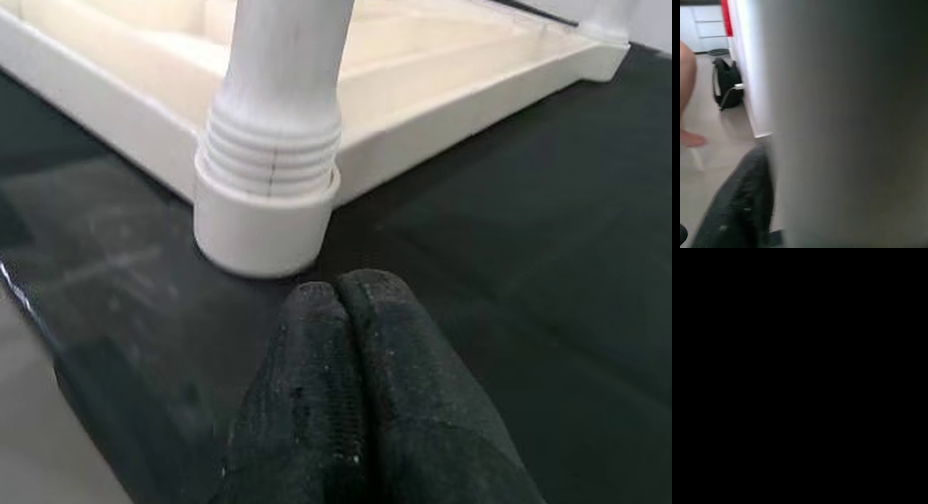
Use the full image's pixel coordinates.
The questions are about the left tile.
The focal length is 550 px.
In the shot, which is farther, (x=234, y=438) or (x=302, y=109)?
(x=302, y=109)

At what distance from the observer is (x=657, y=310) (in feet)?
0.757

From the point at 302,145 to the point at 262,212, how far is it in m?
0.027

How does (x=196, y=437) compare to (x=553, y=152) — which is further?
(x=553, y=152)

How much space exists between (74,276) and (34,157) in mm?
84

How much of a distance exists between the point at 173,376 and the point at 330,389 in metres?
0.110

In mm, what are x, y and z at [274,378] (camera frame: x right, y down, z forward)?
(-7, 15, 65)

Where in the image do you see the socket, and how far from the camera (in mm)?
(267, 211), 184 mm

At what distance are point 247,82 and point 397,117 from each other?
0.337 ft

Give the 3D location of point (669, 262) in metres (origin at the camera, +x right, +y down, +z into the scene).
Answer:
(0.159, 0.005, 0.265)

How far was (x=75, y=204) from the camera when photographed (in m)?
0.215

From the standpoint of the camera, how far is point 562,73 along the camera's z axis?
455 mm

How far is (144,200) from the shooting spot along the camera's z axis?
22.3 centimetres

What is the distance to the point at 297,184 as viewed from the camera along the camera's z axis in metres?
0.183

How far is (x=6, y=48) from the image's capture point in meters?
0.284

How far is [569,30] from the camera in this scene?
529 mm

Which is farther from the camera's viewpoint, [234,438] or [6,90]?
[6,90]

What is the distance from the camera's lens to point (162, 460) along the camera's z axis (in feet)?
0.455
